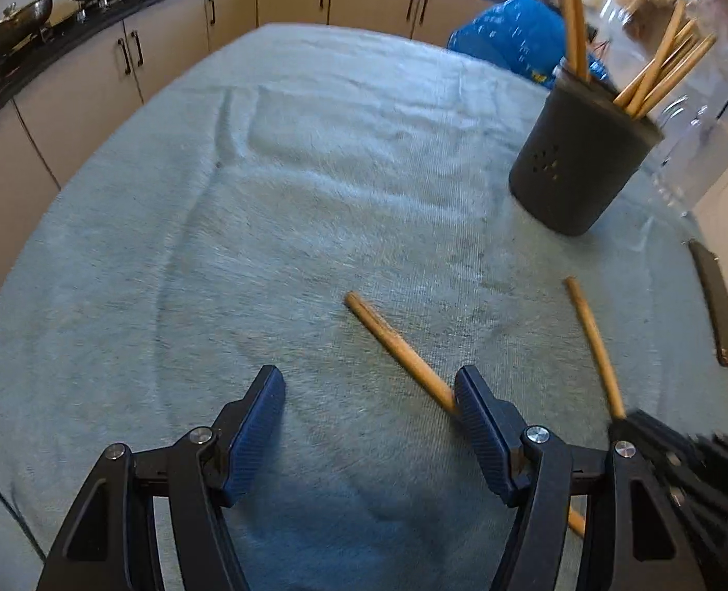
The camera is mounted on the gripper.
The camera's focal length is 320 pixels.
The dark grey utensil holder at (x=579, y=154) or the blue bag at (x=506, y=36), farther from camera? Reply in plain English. Given the dark grey utensil holder at (x=579, y=154) and the blue bag at (x=506, y=36), the farther one from the lens is the blue bag.
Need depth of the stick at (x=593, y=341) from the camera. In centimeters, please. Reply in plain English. The distance from the camera to the stick at (x=593, y=341) is 15.2 cm.
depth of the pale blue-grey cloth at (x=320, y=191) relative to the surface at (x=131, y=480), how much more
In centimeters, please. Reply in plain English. Along the depth axis, the pale blue-grey cloth at (x=320, y=191) lies beyond the surface at (x=131, y=480) by 12.0 cm.
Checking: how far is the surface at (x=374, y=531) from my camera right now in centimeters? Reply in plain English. Seen from the camera, the surface at (x=374, y=531) lies at a depth of 10.2 cm.
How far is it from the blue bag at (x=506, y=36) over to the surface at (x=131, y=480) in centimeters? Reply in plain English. Measured in 3D, the distance from the blue bag at (x=506, y=36) to the surface at (x=131, y=480) is 77.0 cm.
